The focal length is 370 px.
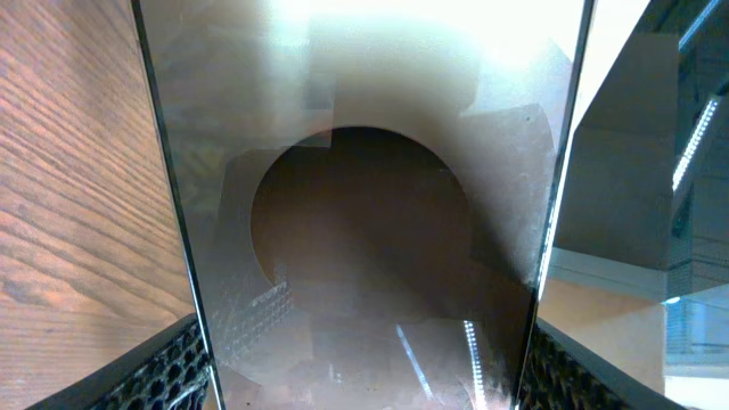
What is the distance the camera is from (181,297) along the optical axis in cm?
40.6

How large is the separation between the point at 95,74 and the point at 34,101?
0.146 feet

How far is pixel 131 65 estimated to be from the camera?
28.9cm

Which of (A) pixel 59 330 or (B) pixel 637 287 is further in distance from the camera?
(B) pixel 637 287

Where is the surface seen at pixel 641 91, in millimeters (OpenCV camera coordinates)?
(860, -356, 1148)

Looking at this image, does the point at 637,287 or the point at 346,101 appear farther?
the point at 637,287

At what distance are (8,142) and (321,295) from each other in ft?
0.86

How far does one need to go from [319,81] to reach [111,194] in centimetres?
30.6

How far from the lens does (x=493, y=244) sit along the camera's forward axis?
0.07 metres

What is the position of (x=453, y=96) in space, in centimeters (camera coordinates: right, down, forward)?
(1.5, -1.9, 6.5)

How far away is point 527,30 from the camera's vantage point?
0.06 metres

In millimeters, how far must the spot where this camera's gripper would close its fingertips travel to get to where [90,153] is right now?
283

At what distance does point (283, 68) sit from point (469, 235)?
0.05 meters

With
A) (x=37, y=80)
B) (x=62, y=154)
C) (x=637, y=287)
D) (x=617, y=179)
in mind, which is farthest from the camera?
(x=617, y=179)

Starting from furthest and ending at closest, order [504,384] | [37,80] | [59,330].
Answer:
[59,330] > [37,80] > [504,384]

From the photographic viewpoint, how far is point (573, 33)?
6.1cm

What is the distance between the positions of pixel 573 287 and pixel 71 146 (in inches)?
40.81

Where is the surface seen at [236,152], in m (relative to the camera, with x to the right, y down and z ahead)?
(-0.025, -0.010, 0.070)

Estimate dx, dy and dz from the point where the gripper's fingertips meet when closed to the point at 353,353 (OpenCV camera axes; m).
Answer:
(-0.002, 0.001, -0.010)

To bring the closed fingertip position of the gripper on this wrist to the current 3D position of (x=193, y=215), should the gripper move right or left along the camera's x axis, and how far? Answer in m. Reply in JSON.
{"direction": "left", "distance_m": 0.034}

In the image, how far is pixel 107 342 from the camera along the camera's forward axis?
32.7cm

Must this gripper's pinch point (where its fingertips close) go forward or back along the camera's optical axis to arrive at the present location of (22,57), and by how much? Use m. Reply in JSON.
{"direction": "forward", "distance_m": 0.128}

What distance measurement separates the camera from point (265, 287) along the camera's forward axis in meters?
0.08

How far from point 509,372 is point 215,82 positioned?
0.290 ft

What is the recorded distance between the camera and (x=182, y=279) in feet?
1.32

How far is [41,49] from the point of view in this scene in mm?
231

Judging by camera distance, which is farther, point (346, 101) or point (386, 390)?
point (386, 390)
